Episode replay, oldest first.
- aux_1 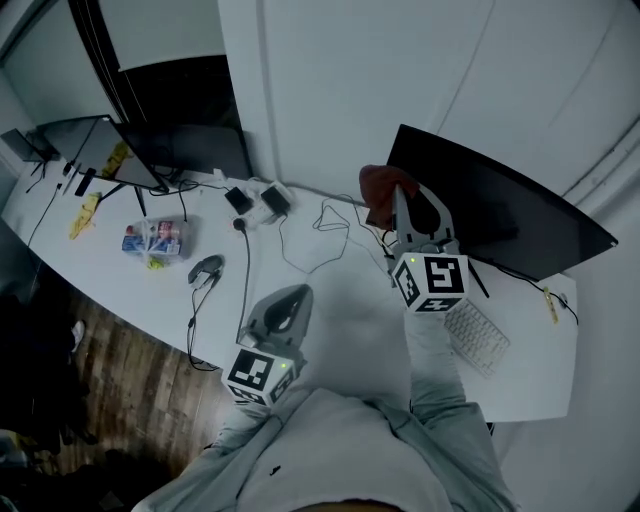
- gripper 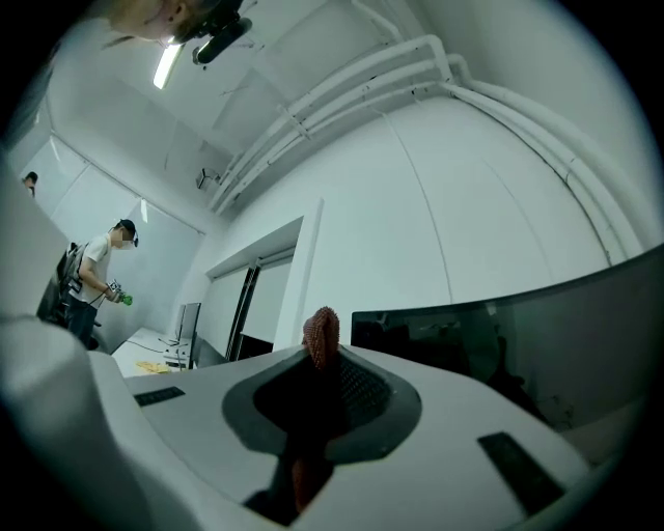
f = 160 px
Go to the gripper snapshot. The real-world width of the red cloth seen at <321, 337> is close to 22 millimetres.
